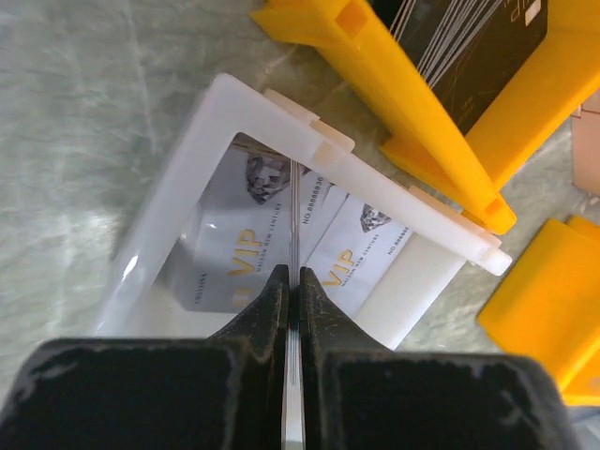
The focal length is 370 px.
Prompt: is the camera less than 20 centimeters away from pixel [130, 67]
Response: yes

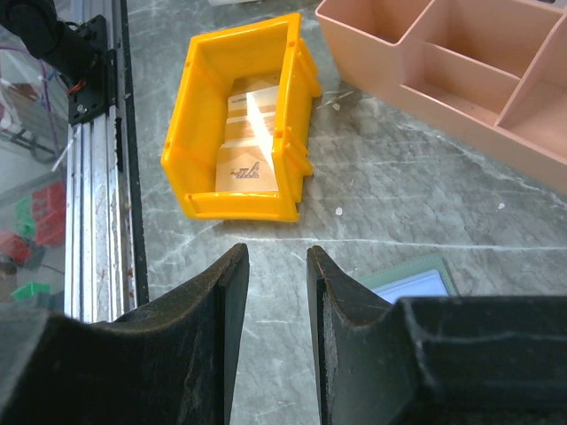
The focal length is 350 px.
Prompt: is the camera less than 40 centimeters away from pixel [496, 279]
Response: yes

